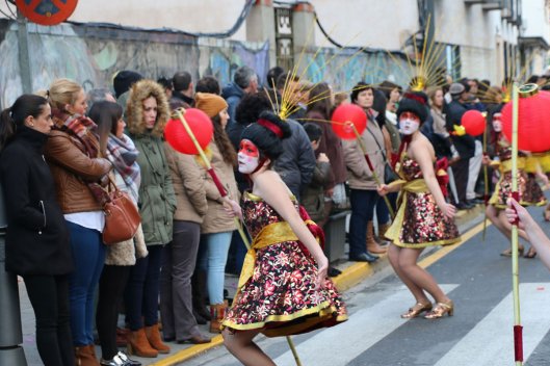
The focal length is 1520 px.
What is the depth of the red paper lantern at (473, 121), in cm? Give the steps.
Edge pixels: (473, 109), (473, 136)
Physical span ≈ 32.2 cm
Apparent span = 136 - 109 = 27 px
Depth = focal length × physical span / apparent span = 1520 × 32.2 / 27 = 1812.7 cm
